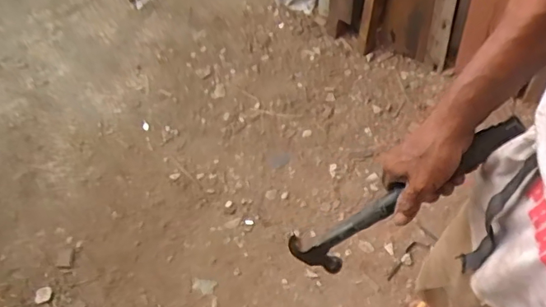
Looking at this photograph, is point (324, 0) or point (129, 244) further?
point (324, 0)

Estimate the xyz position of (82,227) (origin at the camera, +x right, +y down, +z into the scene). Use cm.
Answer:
(-53.2, 20.8, 144.5)

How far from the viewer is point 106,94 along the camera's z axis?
1.596 meters

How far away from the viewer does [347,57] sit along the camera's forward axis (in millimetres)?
1549

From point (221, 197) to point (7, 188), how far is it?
0.627m

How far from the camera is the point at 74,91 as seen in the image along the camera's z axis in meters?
1.628

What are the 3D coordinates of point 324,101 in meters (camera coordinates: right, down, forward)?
(0.156, -0.157, 1.510)

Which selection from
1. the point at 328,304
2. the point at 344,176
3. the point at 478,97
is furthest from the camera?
the point at 344,176

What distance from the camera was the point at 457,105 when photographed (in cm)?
48.4

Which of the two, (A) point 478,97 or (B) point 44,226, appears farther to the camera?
(B) point 44,226

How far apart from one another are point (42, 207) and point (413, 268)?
105.3cm

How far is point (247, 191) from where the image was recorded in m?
1.431

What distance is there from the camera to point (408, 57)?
150.7cm

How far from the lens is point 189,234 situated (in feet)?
4.577

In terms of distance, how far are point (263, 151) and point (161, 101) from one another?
1.212 ft

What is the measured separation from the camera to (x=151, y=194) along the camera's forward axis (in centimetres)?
144.7

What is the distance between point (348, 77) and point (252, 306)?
73.2cm

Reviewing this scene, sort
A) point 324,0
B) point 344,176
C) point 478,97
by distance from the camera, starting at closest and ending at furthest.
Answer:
point 478,97 < point 344,176 < point 324,0

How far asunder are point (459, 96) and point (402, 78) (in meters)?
1.034

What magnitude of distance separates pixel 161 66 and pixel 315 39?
497mm

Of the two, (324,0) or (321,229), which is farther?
(324,0)

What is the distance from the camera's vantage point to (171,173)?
4.839ft

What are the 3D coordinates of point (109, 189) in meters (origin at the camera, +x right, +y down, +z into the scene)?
(-0.469, 0.104, 1.476)
